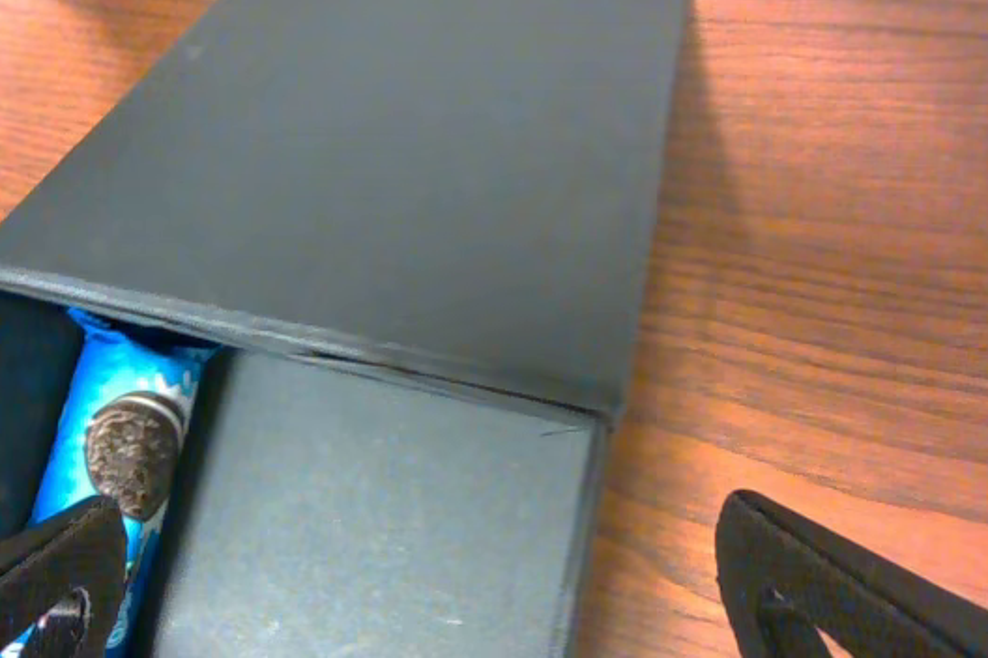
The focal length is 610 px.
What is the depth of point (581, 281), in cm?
15.3
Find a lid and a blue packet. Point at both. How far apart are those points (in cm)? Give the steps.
Lid: at (356, 191), depth ≈ 18.8 cm
Blue packet: at (131, 393), depth ≈ 21.3 cm
Gap in the image plane ≈ 10.5 cm
Depth gap = 21.3 - 18.8 = 2.5 cm
Straight-line distance = sqrt(gap in the image plane^2 + depth gap^2) = sqrt(10.5^2 + 2.5^2) = 10.8 cm
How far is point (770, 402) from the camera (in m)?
0.190
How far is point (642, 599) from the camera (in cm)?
19.0
